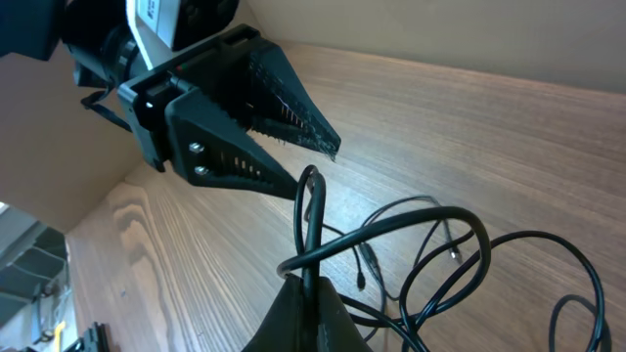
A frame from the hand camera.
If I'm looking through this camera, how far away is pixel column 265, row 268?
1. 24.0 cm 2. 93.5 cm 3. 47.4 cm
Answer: 3.
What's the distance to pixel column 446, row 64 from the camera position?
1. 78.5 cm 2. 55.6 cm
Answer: 2.
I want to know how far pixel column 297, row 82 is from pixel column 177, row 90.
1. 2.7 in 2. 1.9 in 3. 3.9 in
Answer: 1.
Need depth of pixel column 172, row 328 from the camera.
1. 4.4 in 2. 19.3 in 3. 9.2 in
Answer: 2.
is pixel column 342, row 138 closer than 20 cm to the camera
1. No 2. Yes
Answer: 1.
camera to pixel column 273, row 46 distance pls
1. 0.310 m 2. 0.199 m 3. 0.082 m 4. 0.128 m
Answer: 2.
